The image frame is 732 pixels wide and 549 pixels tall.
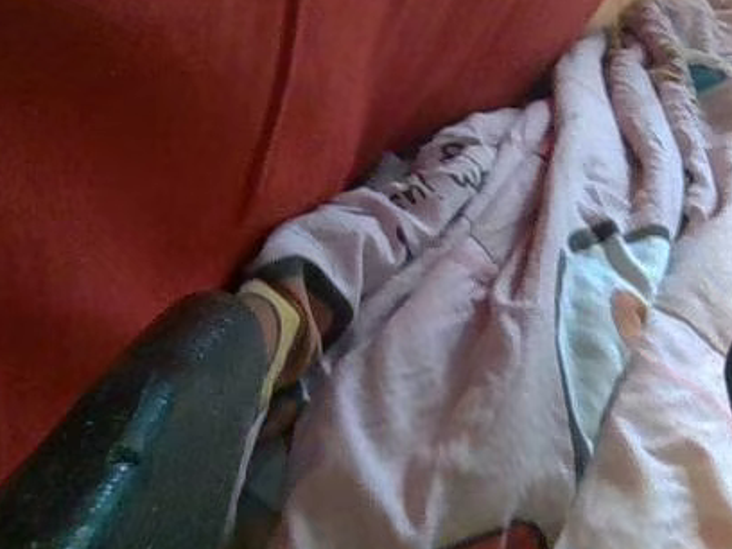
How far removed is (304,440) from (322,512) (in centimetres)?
3.3

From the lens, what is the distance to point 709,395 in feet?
1.070

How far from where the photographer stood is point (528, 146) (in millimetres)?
423

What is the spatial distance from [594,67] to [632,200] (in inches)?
7.43

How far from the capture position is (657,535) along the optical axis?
273 mm

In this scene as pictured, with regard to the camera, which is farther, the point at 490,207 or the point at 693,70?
the point at 693,70

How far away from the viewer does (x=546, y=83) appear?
570mm

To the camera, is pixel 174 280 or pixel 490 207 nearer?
pixel 174 280

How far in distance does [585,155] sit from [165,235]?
0.922ft

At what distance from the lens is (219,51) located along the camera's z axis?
0.170 metres

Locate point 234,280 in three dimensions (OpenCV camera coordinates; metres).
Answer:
(-0.051, 0.003, 0.285)

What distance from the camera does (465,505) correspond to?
277mm

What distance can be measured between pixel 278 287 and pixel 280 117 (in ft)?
0.293

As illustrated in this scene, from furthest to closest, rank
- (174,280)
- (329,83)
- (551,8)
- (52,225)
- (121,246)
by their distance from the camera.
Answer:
(551,8) > (329,83) > (174,280) > (121,246) > (52,225)

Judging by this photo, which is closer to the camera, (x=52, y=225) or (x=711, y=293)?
(x=52, y=225)

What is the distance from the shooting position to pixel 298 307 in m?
0.289

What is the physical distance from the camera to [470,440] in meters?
0.286

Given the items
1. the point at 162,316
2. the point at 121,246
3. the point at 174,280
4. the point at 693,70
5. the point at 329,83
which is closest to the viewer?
the point at 162,316

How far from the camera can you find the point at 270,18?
18.2 cm

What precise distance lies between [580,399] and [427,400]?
6.9 centimetres

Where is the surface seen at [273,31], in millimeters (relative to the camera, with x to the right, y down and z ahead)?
(-23, -61, 187)

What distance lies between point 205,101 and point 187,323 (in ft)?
0.335

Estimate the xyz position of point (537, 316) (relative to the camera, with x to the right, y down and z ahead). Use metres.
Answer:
(0.076, 0.019, 0.315)
